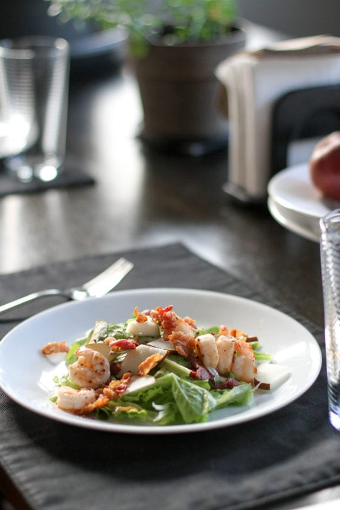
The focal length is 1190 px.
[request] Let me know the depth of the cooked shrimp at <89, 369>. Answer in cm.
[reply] It's 92.9 centimeters away.
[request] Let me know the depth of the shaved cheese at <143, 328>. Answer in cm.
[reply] It's 97.4 centimeters away.
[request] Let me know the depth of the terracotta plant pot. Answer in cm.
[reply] It's 167.3 centimeters away.
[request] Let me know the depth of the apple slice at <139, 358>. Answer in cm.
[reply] It's 94.5 centimeters away.
